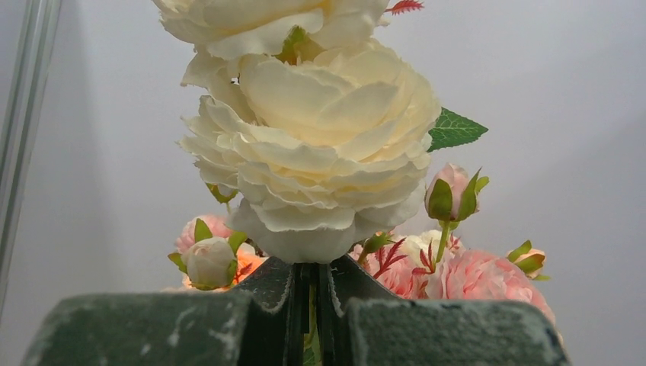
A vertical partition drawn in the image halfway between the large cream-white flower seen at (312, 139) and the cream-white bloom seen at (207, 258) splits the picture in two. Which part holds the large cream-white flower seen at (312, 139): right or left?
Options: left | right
right
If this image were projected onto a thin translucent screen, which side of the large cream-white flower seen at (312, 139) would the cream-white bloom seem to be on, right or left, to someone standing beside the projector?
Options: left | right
left
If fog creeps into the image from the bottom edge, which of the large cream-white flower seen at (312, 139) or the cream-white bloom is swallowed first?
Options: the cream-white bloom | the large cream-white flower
the cream-white bloom
